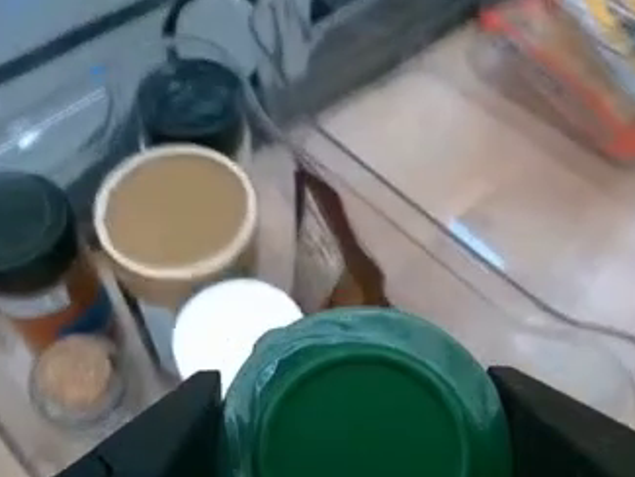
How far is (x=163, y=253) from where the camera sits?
21.8cm

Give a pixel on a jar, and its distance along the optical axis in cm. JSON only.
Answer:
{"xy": [364, 434], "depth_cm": 8.6}

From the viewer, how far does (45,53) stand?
1580mm

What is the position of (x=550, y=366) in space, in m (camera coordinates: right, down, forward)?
(0.117, 0.065, 0.319)

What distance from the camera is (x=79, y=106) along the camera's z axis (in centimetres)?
32.3

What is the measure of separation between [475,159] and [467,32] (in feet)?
0.352

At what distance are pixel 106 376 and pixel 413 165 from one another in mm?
209

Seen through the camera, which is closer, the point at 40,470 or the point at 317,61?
the point at 40,470

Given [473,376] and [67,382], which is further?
[67,382]

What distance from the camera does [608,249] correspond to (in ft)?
1.177

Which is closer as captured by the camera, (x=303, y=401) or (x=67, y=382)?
(x=303, y=401)

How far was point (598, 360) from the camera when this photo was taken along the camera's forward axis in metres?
0.323

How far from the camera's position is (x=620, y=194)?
379 mm

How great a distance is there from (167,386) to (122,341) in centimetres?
3.3

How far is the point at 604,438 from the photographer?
7.7cm

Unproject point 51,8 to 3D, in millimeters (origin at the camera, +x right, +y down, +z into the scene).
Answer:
(-693, -596, 1648)

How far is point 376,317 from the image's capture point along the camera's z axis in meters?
0.097

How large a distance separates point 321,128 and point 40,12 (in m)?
1.532
